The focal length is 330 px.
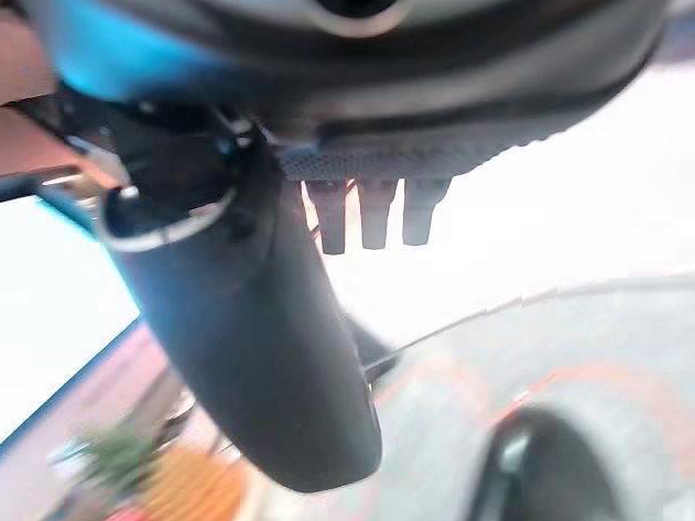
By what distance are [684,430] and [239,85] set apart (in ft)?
0.748

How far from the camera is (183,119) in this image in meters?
0.053

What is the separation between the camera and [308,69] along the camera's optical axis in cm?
4.6

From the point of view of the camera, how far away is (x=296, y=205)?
0.226 ft

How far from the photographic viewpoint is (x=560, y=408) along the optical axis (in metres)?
0.210

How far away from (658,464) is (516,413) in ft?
0.280

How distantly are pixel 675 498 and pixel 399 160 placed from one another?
7.69 inches

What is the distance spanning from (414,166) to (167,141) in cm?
4.7

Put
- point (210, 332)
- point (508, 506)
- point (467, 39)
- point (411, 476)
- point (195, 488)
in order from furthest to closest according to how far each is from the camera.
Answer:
1. point (195, 488)
2. point (411, 476)
3. point (508, 506)
4. point (210, 332)
5. point (467, 39)

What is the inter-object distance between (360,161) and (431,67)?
25 mm

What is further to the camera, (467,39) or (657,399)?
(657,399)

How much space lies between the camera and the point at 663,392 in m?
0.169

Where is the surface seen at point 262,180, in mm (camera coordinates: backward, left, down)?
(-60, 15, -14)

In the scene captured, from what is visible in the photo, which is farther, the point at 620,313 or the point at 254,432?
the point at 620,313

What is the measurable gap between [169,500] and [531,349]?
1.316 ft

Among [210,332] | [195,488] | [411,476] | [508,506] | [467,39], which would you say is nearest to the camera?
[467,39]

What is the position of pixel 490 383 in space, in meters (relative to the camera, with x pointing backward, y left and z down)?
(-0.268, -0.117, 0.100)

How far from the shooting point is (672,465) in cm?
14.7

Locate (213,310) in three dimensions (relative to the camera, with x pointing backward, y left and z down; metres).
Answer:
(-0.062, 0.025, 0.009)

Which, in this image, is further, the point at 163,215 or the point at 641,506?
the point at 641,506

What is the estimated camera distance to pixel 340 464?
94mm

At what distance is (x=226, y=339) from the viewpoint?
2.57 inches

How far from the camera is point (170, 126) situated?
2.07 inches
